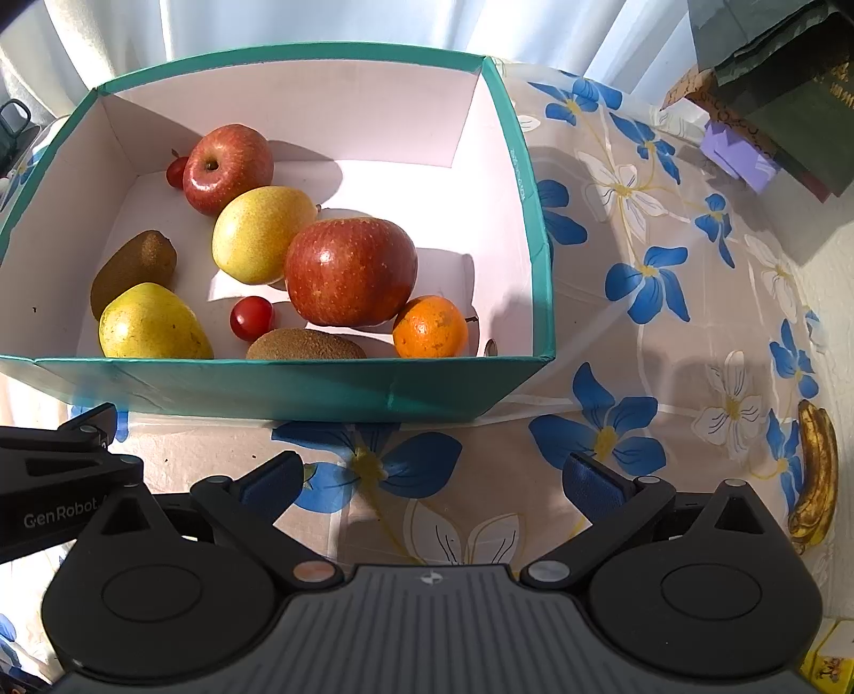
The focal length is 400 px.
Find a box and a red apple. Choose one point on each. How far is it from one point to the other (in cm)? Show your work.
Box: at (410, 136), depth ~ 26.2 cm
Red apple: at (351, 273), depth ~ 17.7 cm
Difference across the image ~ 12.7 cm
Depth difference = 26.2 - 17.7 = 8.5 cm
Total distance = sqrt(difference across the image**2 + depth difference**2) = sqrt(12.7**2 + 8.5**2) = 15.3 cm
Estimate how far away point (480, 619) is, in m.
0.046
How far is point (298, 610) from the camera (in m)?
0.045
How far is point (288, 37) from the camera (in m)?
0.304
